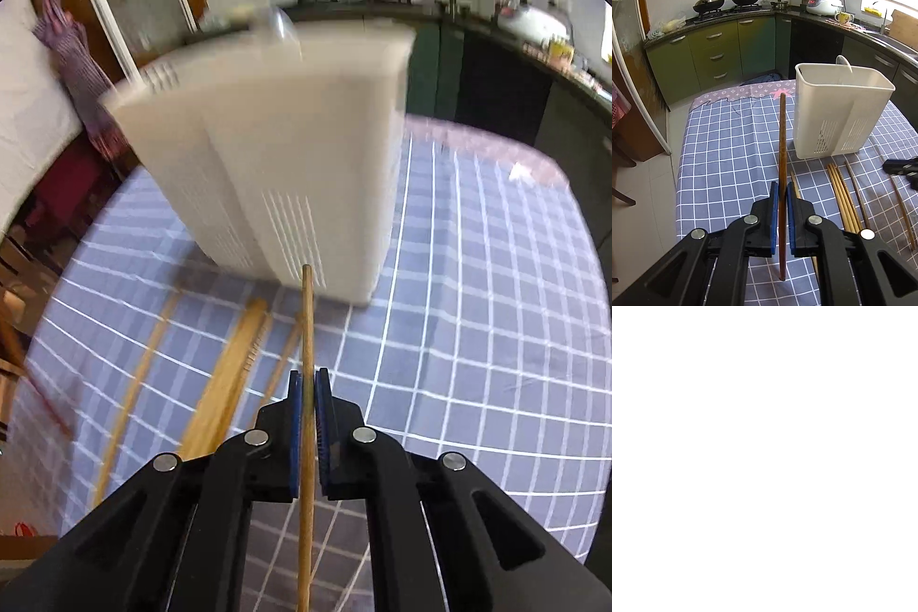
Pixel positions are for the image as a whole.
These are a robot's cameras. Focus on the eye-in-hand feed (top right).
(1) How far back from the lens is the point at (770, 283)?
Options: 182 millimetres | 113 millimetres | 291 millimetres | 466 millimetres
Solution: 182 millimetres
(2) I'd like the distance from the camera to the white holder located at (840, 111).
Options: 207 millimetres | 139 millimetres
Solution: 207 millimetres
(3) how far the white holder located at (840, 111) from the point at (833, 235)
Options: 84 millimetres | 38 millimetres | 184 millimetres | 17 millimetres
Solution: 184 millimetres
